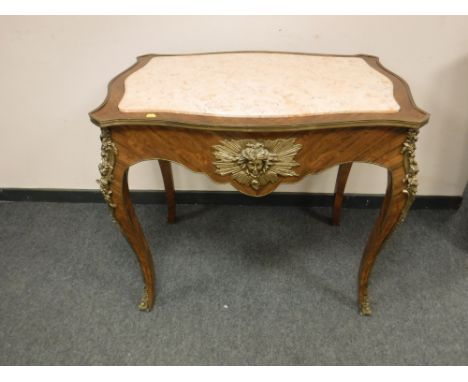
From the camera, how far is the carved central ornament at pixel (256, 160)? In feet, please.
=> 5.1
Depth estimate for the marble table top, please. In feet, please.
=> 5.4
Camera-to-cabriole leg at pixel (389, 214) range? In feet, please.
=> 5.6
